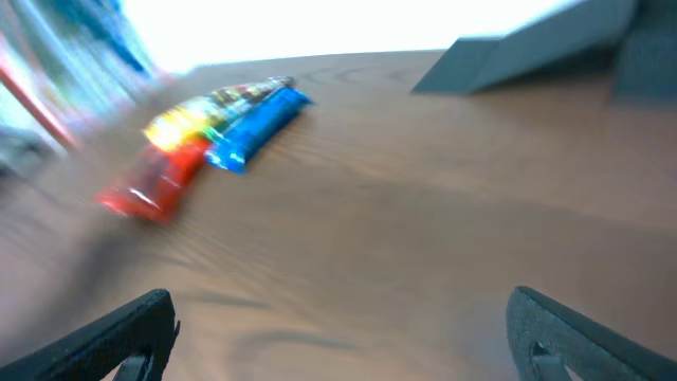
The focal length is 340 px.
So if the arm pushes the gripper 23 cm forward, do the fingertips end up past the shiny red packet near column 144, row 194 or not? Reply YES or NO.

NO.

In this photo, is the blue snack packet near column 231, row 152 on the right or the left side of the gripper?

Left.

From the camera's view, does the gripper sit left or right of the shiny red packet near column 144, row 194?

Right.

